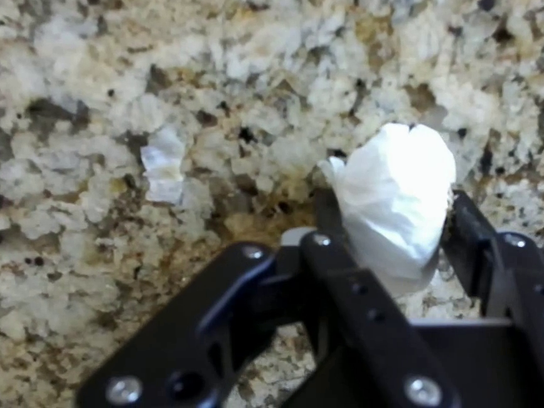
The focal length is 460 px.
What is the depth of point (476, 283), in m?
0.14
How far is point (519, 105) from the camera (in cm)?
16.7
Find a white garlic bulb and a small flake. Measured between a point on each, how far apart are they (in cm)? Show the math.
White garlic bulb: pixel (397, 194), depth ~ 13.1 cm
Small flake: pixel (163, 166), depth ~ 16.7 cm
Offset in the image plane ~ 7.9 cm
Depth offset = 16.7 - 13.1 = 3.6 cm
Distance = sqrt(offset in the image plane**2 + depth offset**2) = sqrt(7.9**2 + 3.6**2) = 8.7 cm
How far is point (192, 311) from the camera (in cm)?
9.6
